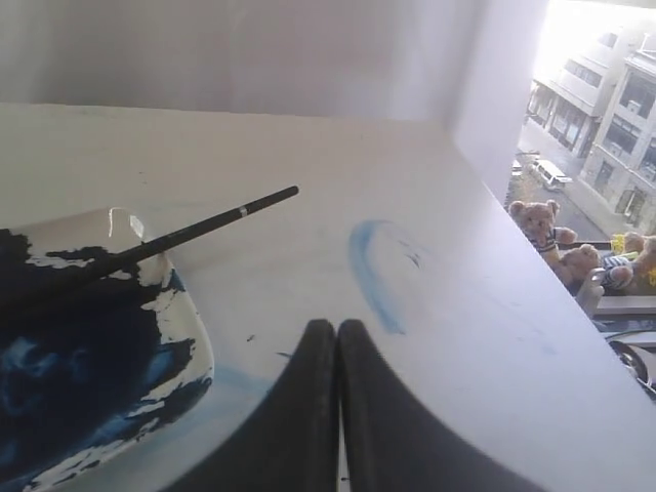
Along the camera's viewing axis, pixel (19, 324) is 34 cm out.
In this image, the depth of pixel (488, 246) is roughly 47 cm.
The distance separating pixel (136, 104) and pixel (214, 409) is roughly 59 cm.
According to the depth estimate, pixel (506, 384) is 33 cm from the camera.
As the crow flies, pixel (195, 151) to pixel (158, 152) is 4 cm.
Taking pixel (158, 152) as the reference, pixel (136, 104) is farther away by 17 cm.
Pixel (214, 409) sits 30 cm from the camera.
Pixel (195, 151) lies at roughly 60 cm from the camera.
